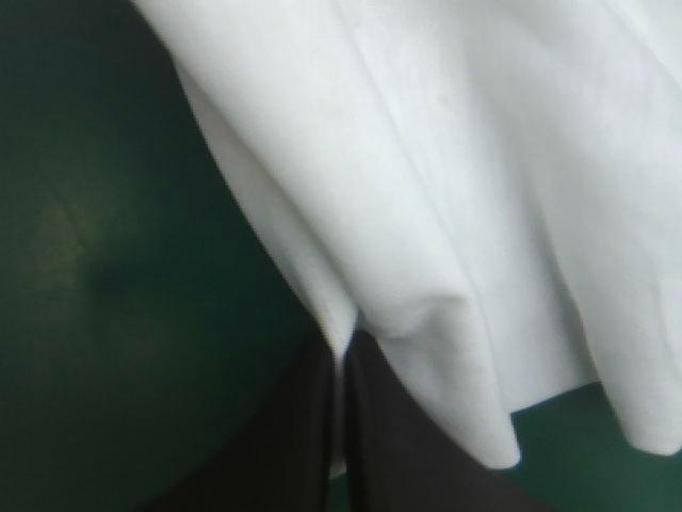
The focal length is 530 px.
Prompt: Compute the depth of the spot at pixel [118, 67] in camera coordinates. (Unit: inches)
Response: ~3.6 in

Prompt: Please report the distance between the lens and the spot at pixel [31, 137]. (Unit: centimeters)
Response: ~9.3 cm

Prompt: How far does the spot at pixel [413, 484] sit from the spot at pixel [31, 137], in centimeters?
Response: ~8.3 cm

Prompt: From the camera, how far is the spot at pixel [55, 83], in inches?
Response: ~3.6 in

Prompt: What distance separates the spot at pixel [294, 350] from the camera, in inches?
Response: ~4.4 in

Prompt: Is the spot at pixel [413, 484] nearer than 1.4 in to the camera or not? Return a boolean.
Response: false

